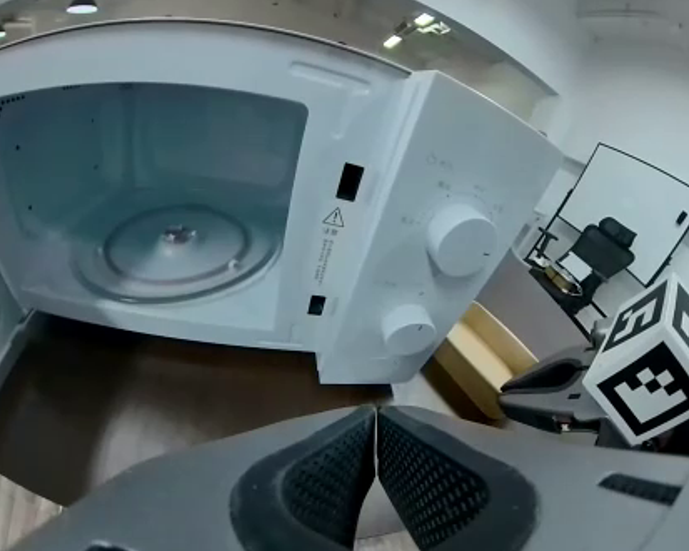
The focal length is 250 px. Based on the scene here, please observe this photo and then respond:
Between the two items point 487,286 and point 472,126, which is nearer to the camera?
point 472,126

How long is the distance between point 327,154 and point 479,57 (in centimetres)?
511.1

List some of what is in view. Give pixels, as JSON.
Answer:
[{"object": "glass turntable", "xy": [181, 246]}]

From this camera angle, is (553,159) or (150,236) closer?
(553,159)

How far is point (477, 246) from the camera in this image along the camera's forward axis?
121 mm

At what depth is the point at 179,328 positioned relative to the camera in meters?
0.21

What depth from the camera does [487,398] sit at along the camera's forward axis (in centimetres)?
23.8

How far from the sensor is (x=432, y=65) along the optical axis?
137.37 inches

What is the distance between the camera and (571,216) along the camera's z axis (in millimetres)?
2001

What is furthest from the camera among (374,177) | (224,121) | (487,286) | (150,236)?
(487,286)

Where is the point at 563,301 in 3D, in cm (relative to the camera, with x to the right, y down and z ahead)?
(158.7, 18.4, 144.4)

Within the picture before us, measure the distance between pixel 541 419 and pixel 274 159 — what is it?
0.46m

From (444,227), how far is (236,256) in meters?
0.24

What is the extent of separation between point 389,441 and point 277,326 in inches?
5.78

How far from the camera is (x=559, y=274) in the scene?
1.53 metres

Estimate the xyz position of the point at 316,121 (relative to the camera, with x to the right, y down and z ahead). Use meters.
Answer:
(-0.016, -0.081, 0.121)

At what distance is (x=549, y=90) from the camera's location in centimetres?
206.2

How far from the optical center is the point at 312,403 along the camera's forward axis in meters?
0.22
